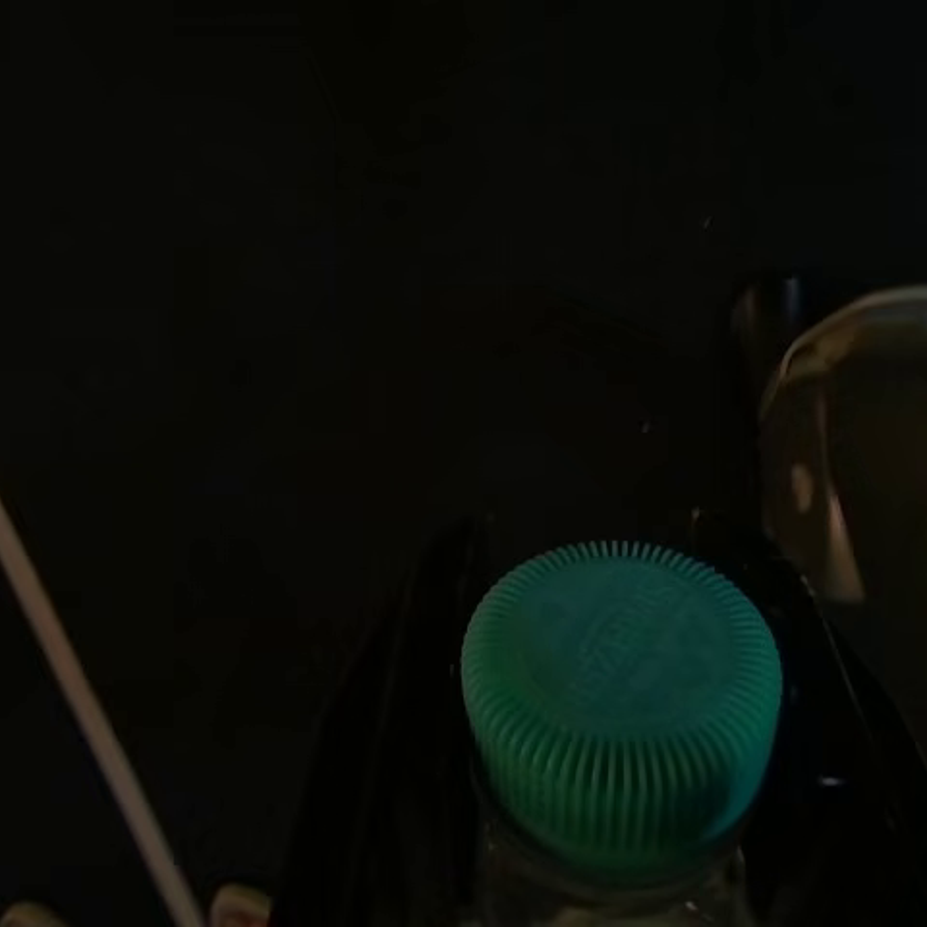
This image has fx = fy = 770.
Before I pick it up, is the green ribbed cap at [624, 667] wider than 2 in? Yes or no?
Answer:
no
